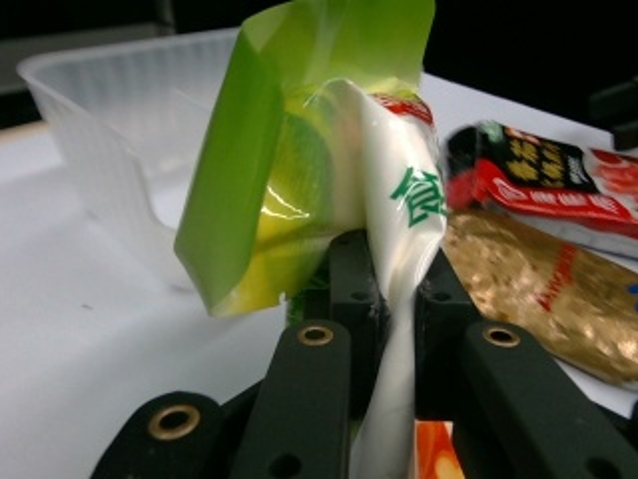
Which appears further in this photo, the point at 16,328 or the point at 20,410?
the point at 16,328

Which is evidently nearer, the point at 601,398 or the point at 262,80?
the point at 262,80

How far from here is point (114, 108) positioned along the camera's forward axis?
30.3 centimetres

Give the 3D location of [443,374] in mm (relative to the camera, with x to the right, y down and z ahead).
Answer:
(23, 25, 80)

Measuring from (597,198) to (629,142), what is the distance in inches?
3.58

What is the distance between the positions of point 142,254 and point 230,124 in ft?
0.559

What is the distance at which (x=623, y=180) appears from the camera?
0.336 m

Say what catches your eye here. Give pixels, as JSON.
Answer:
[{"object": "clear plastic tub", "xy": [118, 110]}]

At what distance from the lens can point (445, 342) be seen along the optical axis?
7.8 centimetres

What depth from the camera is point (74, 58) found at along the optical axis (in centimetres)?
27.1

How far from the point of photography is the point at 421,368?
80mm

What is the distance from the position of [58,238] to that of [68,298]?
54mm

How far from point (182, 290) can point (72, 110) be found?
109mm

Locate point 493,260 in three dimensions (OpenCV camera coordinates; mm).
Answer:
(104, 12, 253)

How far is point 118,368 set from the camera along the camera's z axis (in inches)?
8.32

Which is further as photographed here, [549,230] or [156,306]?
[549,230]

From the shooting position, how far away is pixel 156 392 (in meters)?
0.204

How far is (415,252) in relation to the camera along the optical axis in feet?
0.300
